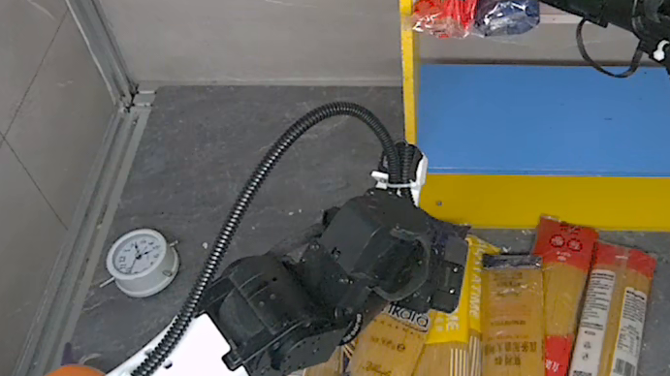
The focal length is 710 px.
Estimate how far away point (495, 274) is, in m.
0.95
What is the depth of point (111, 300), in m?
0.97
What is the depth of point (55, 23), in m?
1.07
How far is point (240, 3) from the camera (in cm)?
113.2
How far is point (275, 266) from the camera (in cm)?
51.2
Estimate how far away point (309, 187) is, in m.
1.10
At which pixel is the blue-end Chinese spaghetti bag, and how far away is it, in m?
(515, 307), 0.919 m
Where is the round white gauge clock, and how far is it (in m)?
(139, 260), 0.969 m
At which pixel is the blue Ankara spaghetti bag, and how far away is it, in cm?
(390, 342), 84.7 cm
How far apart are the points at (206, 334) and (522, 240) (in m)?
0.64
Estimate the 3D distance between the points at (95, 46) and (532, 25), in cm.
80.8
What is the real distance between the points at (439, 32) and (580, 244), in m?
0.44
